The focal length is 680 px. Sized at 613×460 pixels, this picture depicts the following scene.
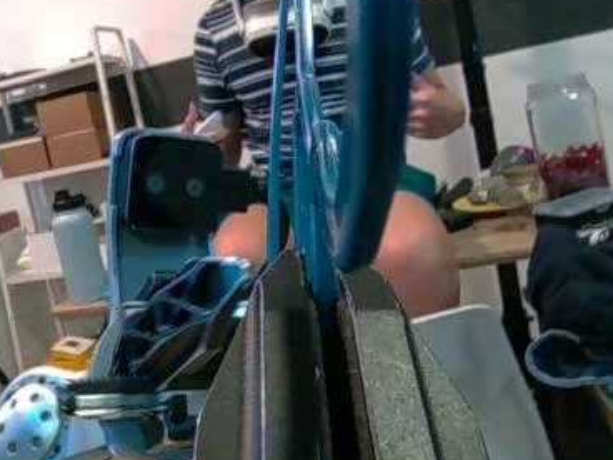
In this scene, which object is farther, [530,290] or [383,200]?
[530,290]

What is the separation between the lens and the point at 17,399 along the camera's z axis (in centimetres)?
29.1

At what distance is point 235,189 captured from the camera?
0.971 feet

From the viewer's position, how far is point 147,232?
283 millimetres

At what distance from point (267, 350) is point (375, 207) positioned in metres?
0.03

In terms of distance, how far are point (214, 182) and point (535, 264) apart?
1.217 ft

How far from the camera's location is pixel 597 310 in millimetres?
511

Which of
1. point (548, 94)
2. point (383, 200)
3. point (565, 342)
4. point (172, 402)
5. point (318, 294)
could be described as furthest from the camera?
point (548, 94)

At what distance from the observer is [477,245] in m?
1.19

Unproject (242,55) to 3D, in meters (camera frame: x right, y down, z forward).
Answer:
(-0.121, -0.321, 1.217)

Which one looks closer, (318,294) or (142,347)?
(318,294)

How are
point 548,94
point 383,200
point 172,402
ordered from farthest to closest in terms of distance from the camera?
point 548,94, point 172,402, point 383,200

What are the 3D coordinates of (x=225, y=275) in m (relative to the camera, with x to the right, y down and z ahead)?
(-0.035, 0.019, 0.289)

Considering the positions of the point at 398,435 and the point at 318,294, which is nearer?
the point at 398,435

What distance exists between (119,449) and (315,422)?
0.20 metres

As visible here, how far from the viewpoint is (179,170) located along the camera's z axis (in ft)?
0.93

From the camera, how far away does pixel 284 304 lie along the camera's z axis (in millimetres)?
85

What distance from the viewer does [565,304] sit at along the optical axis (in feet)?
1.74

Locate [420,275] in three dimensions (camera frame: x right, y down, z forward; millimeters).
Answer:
(160, 64, 988)

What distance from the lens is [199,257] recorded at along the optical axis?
0.959 feet

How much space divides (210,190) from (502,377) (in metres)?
0.64

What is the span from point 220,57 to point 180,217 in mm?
1023
